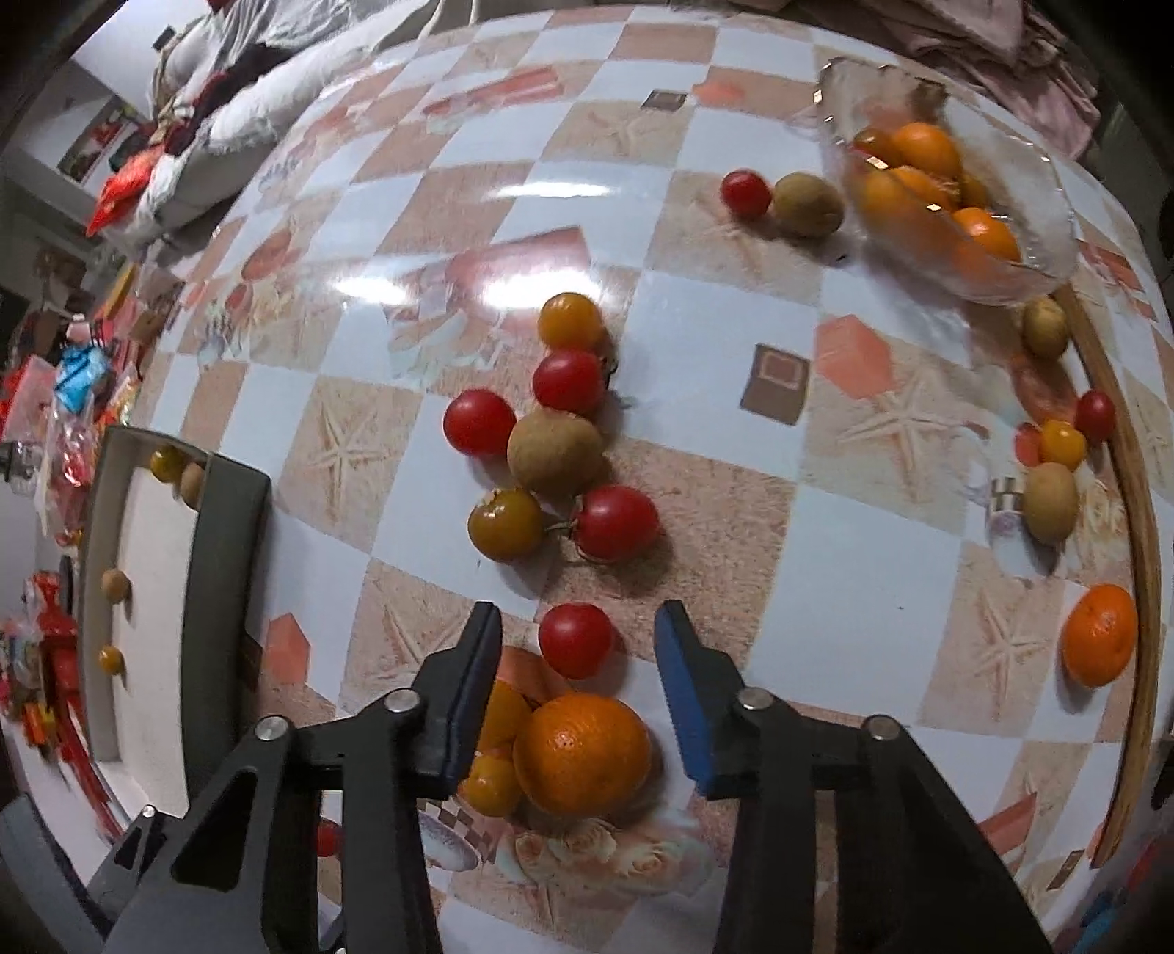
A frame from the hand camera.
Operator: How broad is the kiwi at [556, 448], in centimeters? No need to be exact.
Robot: 3 cm
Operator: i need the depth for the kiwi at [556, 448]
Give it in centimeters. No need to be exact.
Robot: 12 cm
